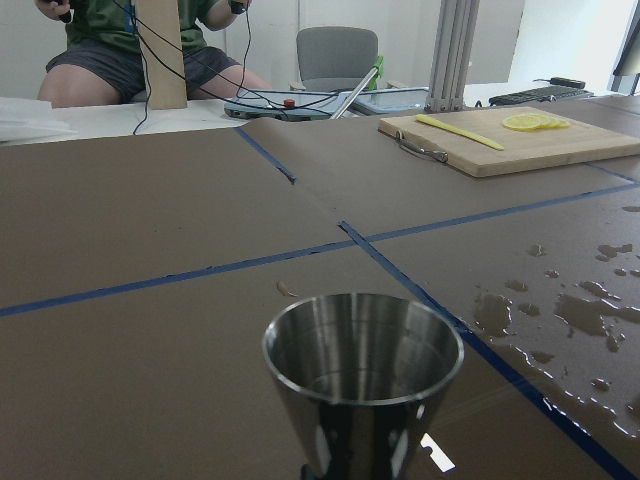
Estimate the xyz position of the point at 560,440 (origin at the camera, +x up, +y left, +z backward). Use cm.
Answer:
(-10.2, -12.4, -23.9)

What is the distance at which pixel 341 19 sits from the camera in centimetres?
266.4

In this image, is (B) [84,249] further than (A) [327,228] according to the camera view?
No

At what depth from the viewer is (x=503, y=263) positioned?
15.48 inches

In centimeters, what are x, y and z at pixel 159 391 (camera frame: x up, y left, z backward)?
(-8.3, 9.0, -26.0)

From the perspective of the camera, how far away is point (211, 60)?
4.960 feet

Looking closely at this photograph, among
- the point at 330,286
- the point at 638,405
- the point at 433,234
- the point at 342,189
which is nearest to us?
the point at 638,405

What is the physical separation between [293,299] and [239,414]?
0.350 feet

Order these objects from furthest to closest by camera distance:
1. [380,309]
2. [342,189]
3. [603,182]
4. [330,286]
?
[603,182]
[342,189]
[330,286]
[380,309]

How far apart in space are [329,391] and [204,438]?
0.09 m

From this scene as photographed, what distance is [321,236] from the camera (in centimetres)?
42.5

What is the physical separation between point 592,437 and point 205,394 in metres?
0.21

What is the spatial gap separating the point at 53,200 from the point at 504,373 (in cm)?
44.4

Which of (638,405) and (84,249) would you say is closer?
(638,405)

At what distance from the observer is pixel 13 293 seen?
0.33 m

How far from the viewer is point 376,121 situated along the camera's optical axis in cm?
78.6

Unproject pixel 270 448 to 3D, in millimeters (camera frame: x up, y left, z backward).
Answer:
(-102, 25, -231)

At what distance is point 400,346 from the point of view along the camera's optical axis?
0.19 m

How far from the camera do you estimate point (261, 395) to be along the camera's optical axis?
0.851 feet

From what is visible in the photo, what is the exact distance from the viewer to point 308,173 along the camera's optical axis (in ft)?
1.85

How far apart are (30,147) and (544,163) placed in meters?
0.68

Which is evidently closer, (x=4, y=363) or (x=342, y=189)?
(x=4, y=363)
